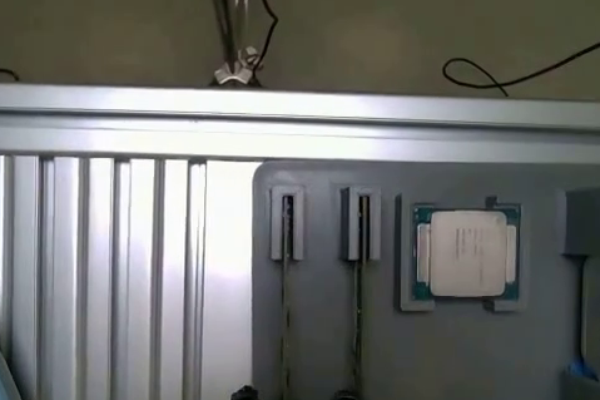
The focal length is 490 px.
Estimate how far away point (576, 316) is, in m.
0.253
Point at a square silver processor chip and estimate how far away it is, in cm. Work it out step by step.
Position in the image: (467, 250)
Endpoints: (416, 253), (516, 253)
Span in the image = 516 - 416 = 100 px
True span: about 4.9 cm
Depth = focal length * true span / span in the image = 490 * 4.9 / 100 = 24.0 cm
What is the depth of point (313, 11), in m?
1.110
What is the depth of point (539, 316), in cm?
25.3
